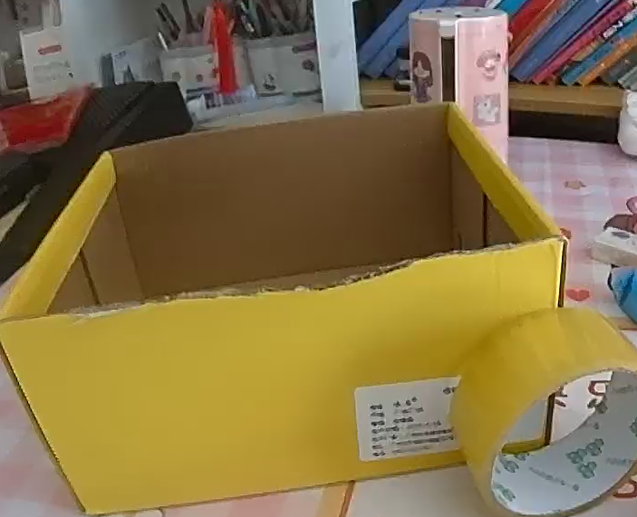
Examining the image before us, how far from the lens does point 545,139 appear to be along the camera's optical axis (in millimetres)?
701

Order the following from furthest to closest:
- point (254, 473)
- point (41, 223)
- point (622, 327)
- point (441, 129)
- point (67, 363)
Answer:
point (41, 223), point (441, 129), point (622, 327), point (254, 473), point (67, 363)

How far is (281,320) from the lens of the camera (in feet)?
0.860

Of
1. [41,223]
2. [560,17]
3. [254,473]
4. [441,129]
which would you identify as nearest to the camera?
[254,473]

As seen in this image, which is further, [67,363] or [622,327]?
[622,327]

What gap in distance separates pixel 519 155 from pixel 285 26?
16.91 inches

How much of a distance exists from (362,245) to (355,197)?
0.120 ft

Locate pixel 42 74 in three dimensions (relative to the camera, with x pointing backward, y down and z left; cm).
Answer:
(-97.7, -29.9, 43.7)

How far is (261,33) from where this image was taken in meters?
0.942

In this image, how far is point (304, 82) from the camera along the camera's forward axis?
0.932 metres

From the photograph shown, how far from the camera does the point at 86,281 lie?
36.9 centimetres

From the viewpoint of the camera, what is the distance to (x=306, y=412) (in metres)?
0.285

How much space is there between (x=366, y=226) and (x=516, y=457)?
8.50 inches

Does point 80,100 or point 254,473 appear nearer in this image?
point 254,473

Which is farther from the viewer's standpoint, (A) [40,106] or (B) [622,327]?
(A) [40,106]

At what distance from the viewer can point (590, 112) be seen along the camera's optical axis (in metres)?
0.702

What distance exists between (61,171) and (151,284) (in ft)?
1.010

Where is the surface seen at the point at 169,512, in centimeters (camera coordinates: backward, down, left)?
(-30.7, 11.9, 7.5)

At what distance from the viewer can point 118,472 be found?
0.972ft

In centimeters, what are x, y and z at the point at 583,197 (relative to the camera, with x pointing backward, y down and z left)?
(-56.2, -5.9, -22.8)

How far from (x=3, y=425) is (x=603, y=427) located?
350mm

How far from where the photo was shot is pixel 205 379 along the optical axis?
0.274 metres

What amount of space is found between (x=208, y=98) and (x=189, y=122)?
0.056 m
